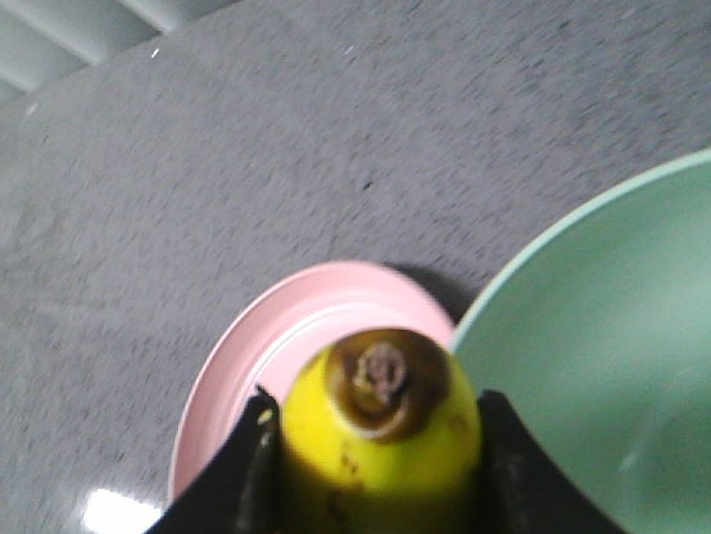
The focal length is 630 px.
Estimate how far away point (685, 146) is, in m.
0.277
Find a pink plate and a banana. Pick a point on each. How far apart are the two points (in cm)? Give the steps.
Pink plate: at (327, 302), depth ≈ 35.6 cm
Banana: at (381, 443), depth ≈ 8.5 cm
Gap across the image ≈ 1.9 cm
Depth gap = 35.6 − 8.5 = 27.1 cm
Distance = √(gap across the image² + depth gap²) = √(1.9² + 27.1²) = 27.2 cm
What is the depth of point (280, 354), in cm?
37.5
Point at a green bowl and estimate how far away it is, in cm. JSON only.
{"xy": [615, 334], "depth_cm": 22.1}
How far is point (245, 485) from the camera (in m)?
0.080
